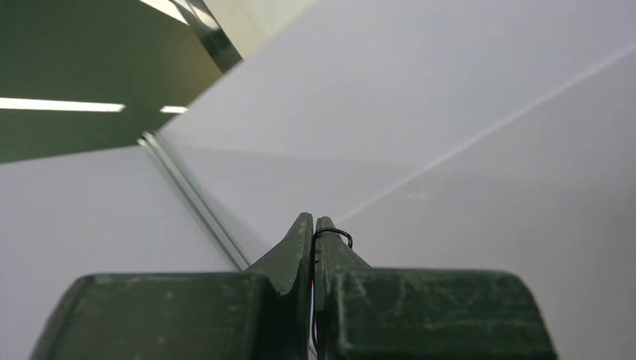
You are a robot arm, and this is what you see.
Question: Ranking the spot at (247, 159) and the spot at (112, 46) by distance from the camera, which comes out farther?
Answer: the spot at (112, 46)

Question: Am I right that the spot at (385, 37) is closer to the camera than the spot at (49, 111), or not? (Y/N)
Answer: Y

Question: Is it more than 27 centimeters from the camera to the spot at (569, 326)? (Y/N)
Answer: Y

Question: Depth to the spot at (424, 168), please.
Answer: 57.5 centimeters

